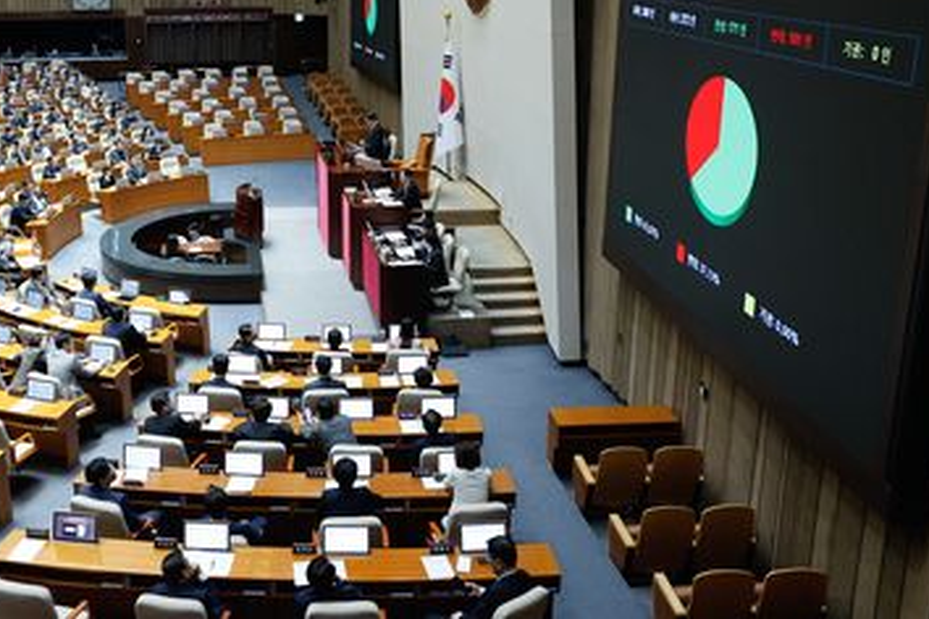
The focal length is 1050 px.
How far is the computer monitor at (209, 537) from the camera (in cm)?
745.7
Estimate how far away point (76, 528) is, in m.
7.578
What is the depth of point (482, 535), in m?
7.395
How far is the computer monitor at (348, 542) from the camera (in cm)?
739.1
